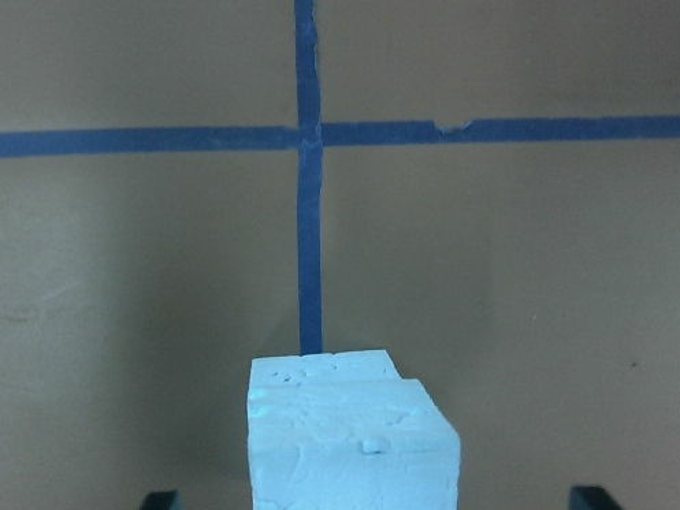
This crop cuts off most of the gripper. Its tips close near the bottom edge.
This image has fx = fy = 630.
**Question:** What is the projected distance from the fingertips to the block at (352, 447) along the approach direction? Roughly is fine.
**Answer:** Around 5 centimeters.

